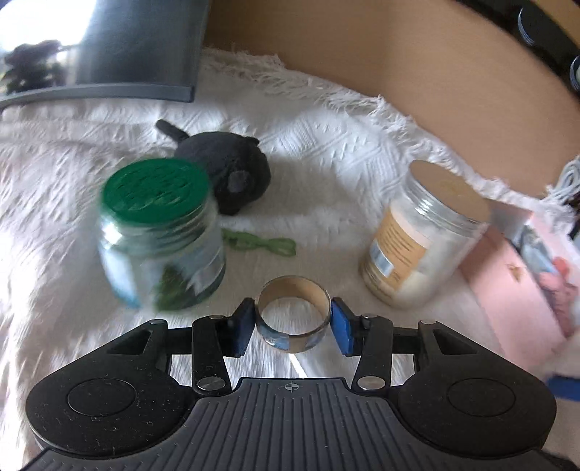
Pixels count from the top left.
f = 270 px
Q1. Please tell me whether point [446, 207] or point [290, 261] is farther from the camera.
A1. Point [290, 261] is further.

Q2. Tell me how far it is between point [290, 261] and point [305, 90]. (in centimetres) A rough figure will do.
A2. roughly 20 centimetres

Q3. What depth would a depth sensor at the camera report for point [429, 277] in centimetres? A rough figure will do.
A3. The depth is 18 centimetres.

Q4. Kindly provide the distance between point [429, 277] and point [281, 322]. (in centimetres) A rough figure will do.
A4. I'd say 11 centimetres.

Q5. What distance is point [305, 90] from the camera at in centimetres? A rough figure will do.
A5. It's 28 centimetres away.

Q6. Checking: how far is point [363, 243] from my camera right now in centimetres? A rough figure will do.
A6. I'd say 25 centimetres.

